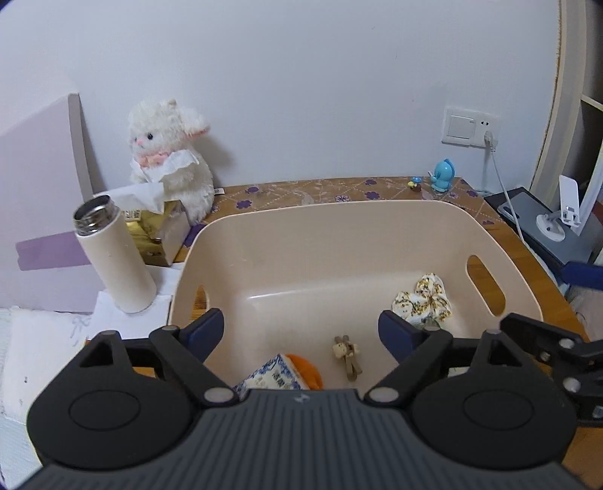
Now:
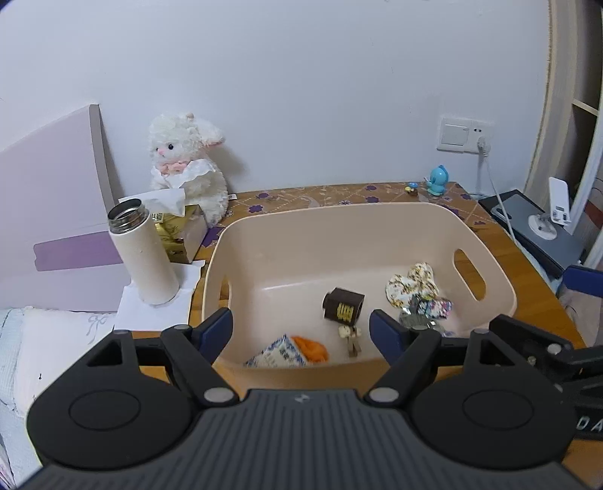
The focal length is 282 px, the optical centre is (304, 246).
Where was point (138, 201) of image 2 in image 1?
[107, 197]
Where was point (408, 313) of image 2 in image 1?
hidden
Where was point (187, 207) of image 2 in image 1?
[166, 203]
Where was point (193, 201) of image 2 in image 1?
[174, 196]
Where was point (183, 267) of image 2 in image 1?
[162, 270]
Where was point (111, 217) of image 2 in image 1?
[78, 217]
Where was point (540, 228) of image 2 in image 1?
[548, 229]
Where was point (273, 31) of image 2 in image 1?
[265, 10]
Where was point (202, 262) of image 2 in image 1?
[183, 265]
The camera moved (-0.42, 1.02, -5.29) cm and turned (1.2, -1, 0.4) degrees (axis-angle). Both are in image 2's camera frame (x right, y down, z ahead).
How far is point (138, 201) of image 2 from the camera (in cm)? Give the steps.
In image 1: (107, 197)
Lens distortion: too large to triangulate
Depth ≈ 32.1 cm
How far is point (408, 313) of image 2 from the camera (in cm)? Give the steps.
In image 1: hidden, so can't triangulate
Depth ≈ 33.2 cm
